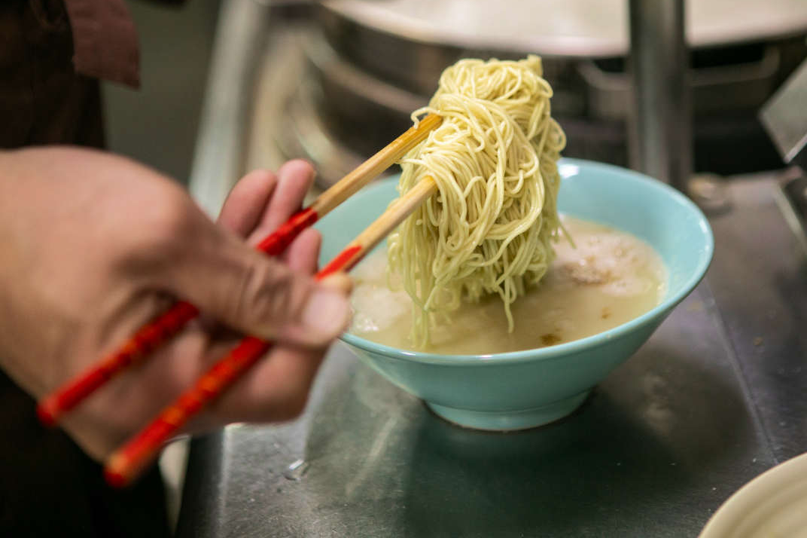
Need the closer of the bowl rim seen at (577,342) and the bowl foot seen at (510,415) to the camera. Format: JSON

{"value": "bowl rim"}

Give me the difference in range between the surface at (269,208) and the wooden chopstick seen at (189,311), the first being farther. [millimeters] A rough figure will do. Format: JSON

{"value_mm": 79}

What's the distance from my viewpoint to the surface at (532,79), in millimeters? A rough figure will do. Format: JSON

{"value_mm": 515}

Ranking the surface at (290,323) and the surface at (794,310) by distance from the camera, which comes out farther? Format: JSON

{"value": "surface at (794,310)"}

Next, the distance between the bowl foot seen at (510,415) and the wooden chopstick seen at (189,311). [millimeters] A rough figure will do. Format: JSON

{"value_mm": 196}

Please compute the straight-line distance between the bowl rim seen at (577,342) and the surface at (532,79). [millimeters] A rough figure will do. Format: JSON

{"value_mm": 149}

